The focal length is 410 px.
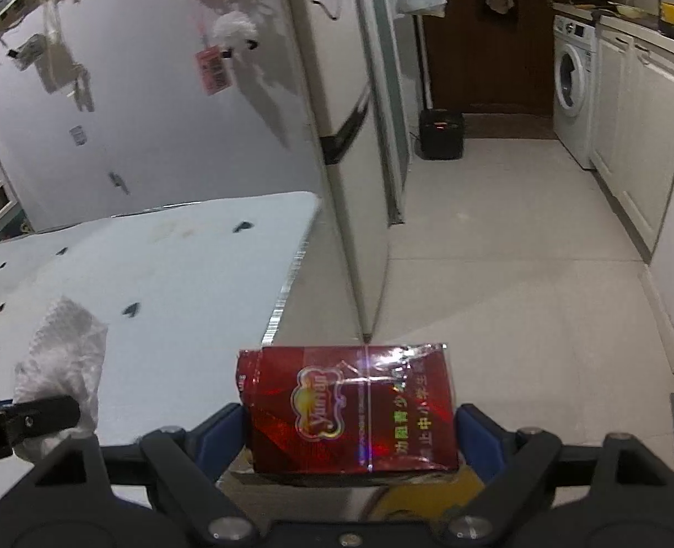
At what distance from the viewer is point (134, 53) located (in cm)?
77.1

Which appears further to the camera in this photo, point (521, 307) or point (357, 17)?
point (521, 307)

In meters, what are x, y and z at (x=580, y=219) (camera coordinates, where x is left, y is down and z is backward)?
(-1.095, -0.267, -1.620)

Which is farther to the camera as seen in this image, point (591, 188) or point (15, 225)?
point (591, 188)

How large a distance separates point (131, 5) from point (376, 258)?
3.584 feet

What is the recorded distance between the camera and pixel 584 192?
70.22 inches

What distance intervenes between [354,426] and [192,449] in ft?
0.164

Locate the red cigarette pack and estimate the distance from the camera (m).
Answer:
(351, 412), 0.122 m

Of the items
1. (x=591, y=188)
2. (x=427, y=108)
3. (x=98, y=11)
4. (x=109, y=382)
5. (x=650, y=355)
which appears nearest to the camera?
(x=109, y=382)

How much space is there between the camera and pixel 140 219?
2.242 ft

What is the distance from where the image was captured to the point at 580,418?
3.155ft

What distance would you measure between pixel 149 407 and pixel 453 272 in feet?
4.387

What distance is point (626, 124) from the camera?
4.380ft

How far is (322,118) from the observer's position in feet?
2.834

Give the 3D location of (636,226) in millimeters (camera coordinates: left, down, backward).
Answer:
(-1224, -222, -1354)

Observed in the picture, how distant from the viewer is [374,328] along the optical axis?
4.552 ft

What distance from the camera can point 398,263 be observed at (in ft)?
5.324

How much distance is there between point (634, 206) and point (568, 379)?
2.859ft
